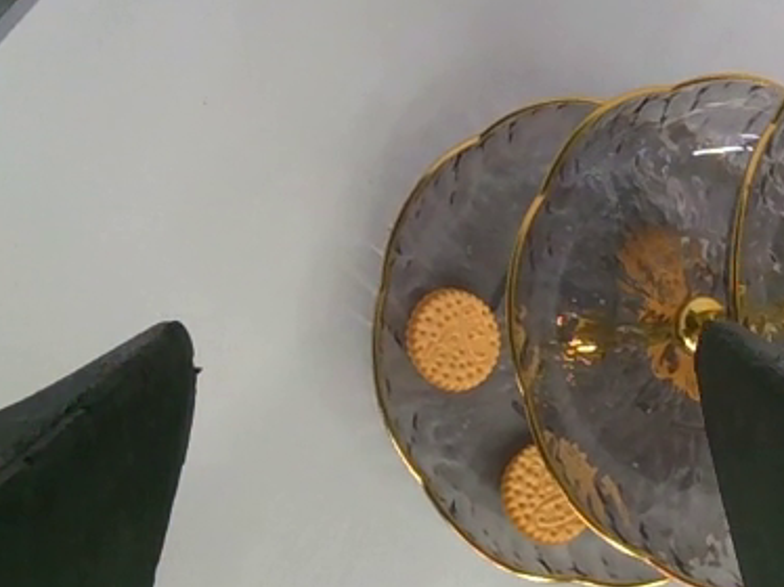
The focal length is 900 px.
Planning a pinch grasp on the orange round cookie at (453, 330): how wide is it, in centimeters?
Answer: I'd estimate 4.9 cm.
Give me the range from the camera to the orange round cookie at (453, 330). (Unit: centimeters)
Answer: Depth: 43.8 cm.
